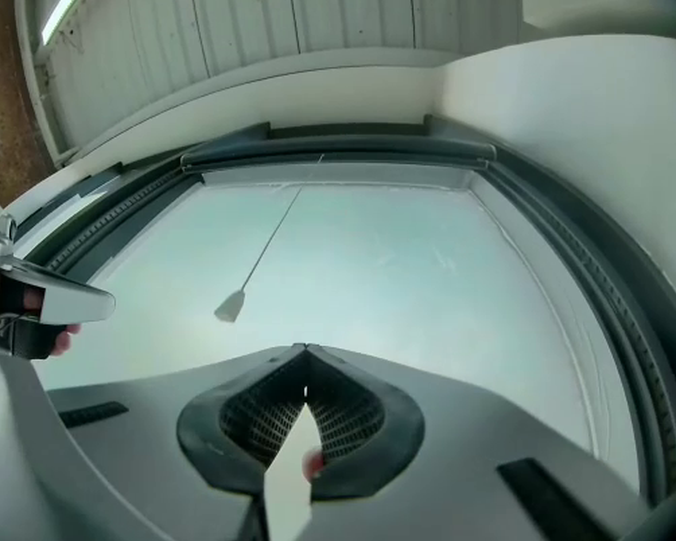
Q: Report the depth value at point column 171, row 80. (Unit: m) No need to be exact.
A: 0.87 meters.
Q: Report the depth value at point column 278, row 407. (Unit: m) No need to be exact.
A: 0.09 meters.
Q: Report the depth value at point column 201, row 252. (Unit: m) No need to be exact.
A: 0.29 meters.
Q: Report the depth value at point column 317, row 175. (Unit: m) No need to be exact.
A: 0.46 meters.
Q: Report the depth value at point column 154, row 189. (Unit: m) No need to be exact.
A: 0.35 meters.
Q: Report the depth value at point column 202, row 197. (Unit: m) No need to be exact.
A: 0.45 meters.
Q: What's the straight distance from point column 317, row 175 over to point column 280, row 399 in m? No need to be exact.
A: I get 0.48 meters.
